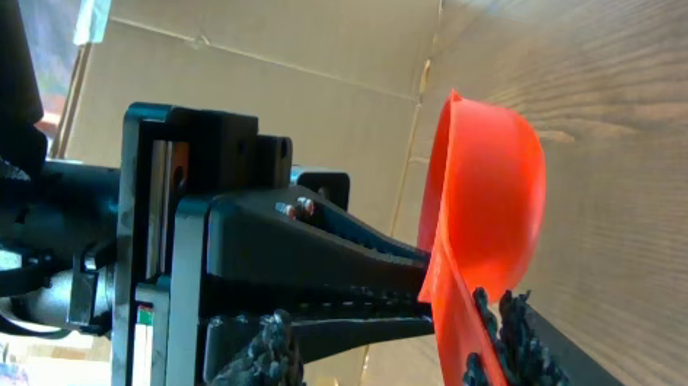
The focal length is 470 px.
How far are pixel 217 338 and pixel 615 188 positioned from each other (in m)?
0.327

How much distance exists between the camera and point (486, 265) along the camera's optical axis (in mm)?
120

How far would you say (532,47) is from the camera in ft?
1.719

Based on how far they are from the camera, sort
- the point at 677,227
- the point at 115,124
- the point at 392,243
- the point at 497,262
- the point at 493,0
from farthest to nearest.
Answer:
the point at 115,124
the point at 493,0
the point at 677,227
the point at 392,243
the point at 497,262

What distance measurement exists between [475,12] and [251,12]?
402 mm

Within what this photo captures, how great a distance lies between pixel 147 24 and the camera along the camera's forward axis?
32.84 inches

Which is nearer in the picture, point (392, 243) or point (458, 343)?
point (458, 343)

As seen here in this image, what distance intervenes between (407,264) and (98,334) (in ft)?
0.299

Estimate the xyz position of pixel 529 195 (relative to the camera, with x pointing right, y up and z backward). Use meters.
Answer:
(0.050, -0.001, -0.122)

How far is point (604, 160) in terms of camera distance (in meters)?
0.365

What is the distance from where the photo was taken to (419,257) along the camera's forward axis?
147mm

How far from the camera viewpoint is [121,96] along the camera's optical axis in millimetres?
833

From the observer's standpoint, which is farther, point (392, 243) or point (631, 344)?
point (631, 344)

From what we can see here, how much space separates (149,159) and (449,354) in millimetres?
93

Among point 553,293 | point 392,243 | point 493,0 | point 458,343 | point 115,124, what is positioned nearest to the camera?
point 458,343

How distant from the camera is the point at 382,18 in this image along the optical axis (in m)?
0.910

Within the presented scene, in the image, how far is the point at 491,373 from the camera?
7.6cm

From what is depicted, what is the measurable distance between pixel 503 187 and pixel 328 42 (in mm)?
827

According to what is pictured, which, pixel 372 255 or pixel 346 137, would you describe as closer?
pixel 372 255

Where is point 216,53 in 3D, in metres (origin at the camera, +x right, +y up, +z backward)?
(-0.225, 0.250, -0.858)

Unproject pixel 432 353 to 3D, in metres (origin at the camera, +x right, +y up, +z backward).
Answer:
(0.116, -0.209, -0.614)

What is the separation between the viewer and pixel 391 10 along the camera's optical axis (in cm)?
91.2

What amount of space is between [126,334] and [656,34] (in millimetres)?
393
